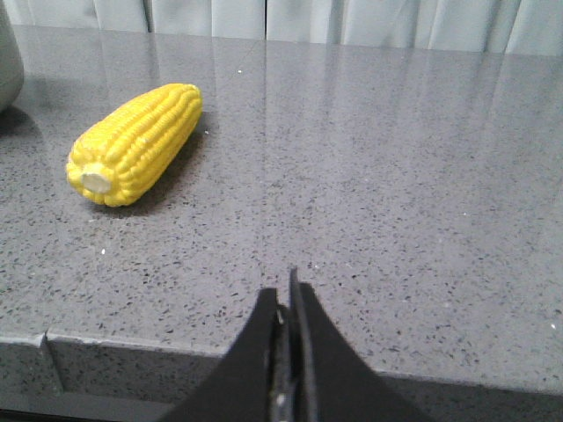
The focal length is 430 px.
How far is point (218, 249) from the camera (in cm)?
24.2
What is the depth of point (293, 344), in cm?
9.6
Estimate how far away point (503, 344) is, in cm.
19.3
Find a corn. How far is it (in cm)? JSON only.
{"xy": [120, 157], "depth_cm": 25.2}
